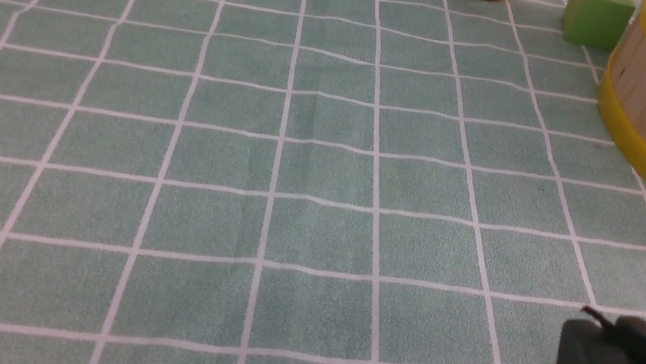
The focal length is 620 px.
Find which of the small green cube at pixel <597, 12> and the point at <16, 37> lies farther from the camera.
the small green cube at pixel <597, 12>

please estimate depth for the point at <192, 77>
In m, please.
approximately 0.339 metres

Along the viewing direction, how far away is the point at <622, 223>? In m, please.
approximately 0.302 metres

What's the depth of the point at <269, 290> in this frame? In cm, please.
approximately 24.5 centimetres

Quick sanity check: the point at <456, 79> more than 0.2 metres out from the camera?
yep

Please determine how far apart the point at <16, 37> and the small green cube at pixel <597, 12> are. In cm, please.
approximately 35.0 centimetres

